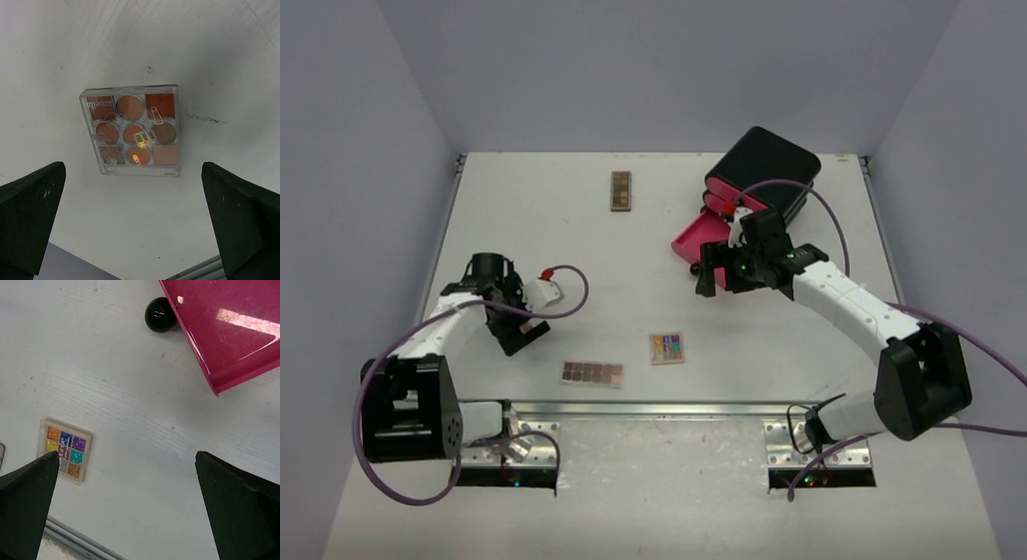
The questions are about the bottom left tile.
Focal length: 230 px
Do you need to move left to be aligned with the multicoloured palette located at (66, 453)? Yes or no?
yes

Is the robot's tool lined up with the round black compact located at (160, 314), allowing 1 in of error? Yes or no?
no

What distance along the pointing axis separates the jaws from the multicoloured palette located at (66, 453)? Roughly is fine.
0.09 m or so.

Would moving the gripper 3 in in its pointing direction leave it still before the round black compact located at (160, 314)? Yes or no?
yes

